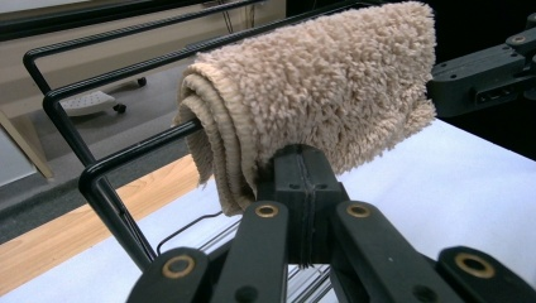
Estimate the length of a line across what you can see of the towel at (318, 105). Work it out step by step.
Real span ≈ 7.1 cm
Edge pixels: (287, 26), (344, 171)
Span in the image = √((344 − 287)² + (171 − 26)²) = 156 px
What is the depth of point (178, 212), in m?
0.379
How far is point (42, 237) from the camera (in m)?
0.368
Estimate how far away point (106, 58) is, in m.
1.175
